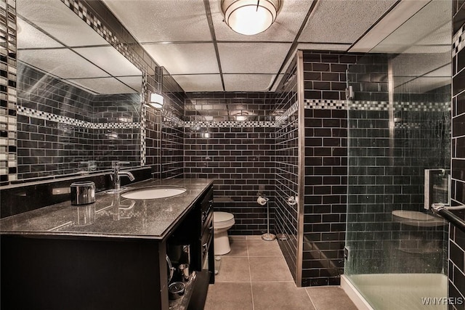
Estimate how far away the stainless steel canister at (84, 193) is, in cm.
100.1
